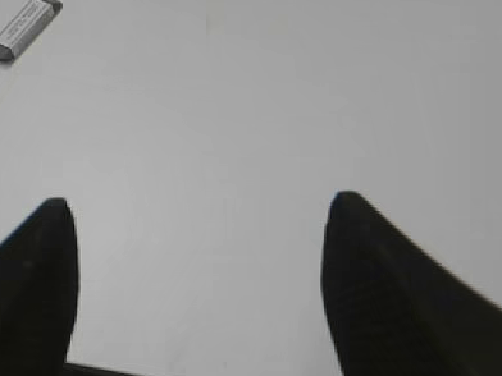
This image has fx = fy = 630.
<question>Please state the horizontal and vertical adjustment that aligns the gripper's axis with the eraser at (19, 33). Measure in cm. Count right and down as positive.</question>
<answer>-11.7, 5.3</answer>
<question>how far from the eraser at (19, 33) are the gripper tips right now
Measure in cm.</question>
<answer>33.5</answer>
